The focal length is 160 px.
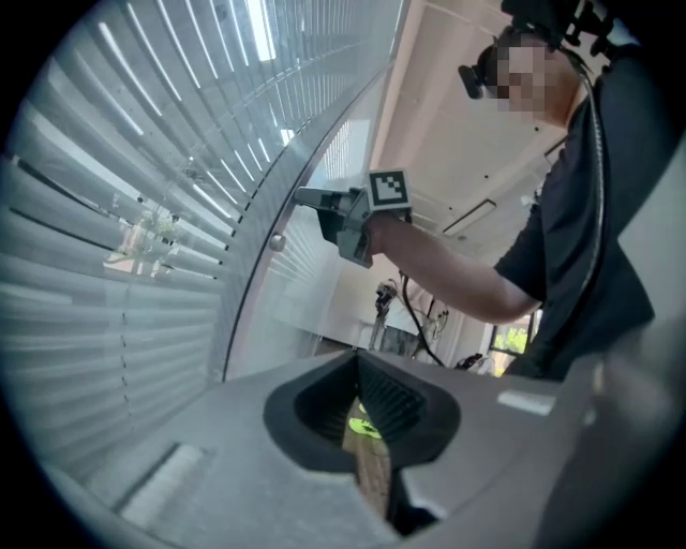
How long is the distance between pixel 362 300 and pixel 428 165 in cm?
317.0

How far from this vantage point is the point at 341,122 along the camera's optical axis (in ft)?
1.216

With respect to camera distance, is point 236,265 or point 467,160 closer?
point 236,265

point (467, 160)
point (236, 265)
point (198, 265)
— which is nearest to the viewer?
point (198, 265)

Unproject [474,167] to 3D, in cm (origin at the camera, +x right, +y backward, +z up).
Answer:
(241.0, -226.7, 197.3)

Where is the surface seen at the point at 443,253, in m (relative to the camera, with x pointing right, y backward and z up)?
(0.162, -0.247, 0.031)

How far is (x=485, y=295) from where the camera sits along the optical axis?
0.242 m

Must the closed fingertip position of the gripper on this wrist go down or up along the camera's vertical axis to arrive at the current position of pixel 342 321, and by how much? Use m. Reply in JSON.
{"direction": "down", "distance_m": 1.018}

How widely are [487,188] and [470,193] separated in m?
0.390

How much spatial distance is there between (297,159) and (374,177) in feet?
0.571

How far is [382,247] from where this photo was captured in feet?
0.860

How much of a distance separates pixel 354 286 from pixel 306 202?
3.322 m

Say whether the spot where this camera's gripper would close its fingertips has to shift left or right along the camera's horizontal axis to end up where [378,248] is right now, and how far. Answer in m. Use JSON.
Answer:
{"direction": "right", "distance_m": 0.046}

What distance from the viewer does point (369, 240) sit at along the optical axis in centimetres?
26.1

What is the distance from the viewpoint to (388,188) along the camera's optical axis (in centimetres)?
22.1

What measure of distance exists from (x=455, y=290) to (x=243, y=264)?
0.359 m

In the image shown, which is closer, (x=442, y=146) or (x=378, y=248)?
(x=378, y=248)

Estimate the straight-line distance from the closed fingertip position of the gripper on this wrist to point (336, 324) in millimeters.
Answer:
3475

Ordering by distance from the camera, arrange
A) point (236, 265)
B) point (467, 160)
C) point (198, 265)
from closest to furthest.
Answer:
point (198, 265)
point (236, 265)
point (467, 160)

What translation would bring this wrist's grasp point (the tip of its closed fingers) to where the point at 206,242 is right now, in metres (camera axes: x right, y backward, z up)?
(-0.176, -0.047, 0.088)

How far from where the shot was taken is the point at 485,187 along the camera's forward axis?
2.475 metres

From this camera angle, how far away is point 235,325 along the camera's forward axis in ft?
0.750

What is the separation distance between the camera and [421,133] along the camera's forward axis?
7.098ft

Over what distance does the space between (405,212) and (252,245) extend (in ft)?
0.834

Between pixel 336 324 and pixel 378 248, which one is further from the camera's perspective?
pixel 336 324

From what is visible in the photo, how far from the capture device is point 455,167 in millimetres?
2474

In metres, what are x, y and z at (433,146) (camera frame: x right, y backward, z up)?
(1.577, -2.292, 2.286)
